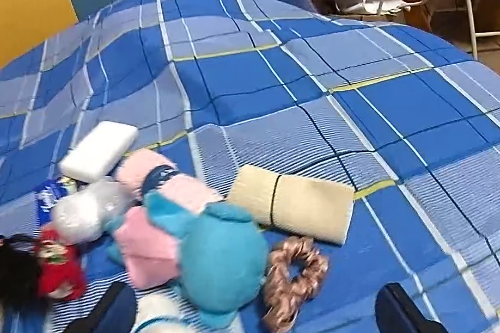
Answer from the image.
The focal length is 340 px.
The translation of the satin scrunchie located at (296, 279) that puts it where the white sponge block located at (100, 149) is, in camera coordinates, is 20.6cm to the left, 11.0cm up and 13.0cm forward.
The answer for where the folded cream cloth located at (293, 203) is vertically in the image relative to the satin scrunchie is up.
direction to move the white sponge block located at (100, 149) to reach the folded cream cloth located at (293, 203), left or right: right
